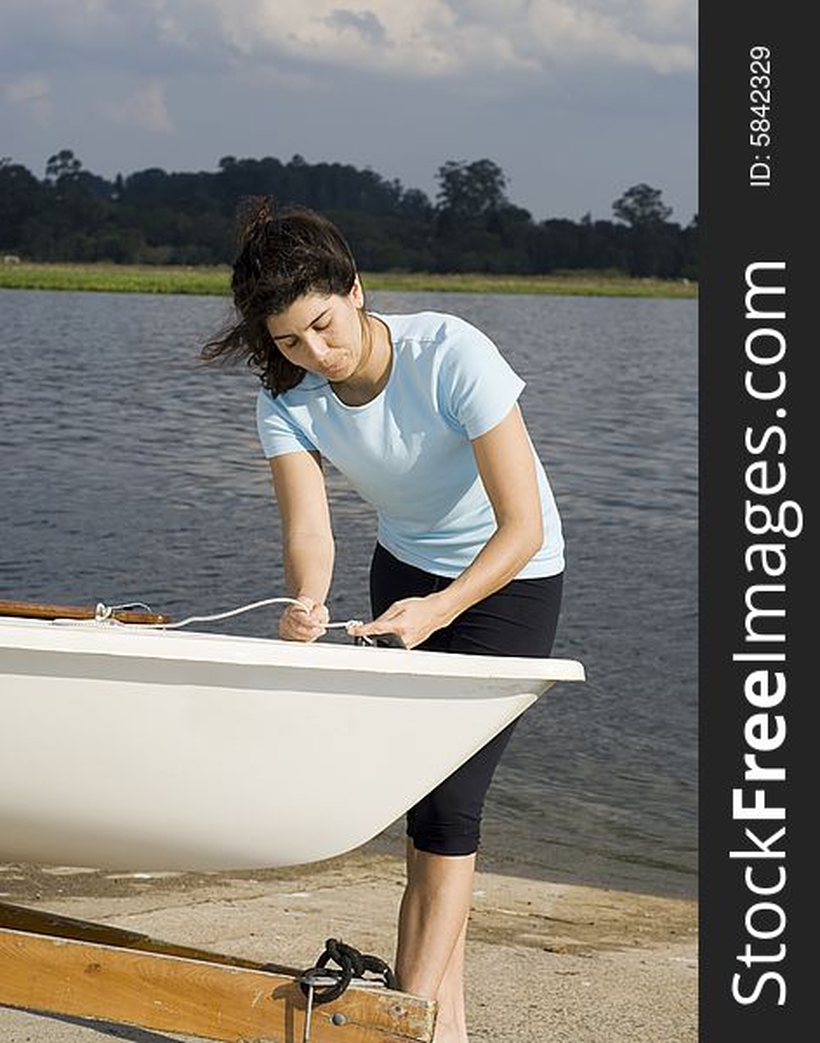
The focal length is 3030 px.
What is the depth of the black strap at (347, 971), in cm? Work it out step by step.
Opposite edges: (299, 978), (395, 978)
Real size ≈ 15.2 cm
Apparent size = 395 - 299 = 96 px
Distance from the camera = focal length · real size / apparent size = 3030 · 15.2 / 96 = 479.8 cm
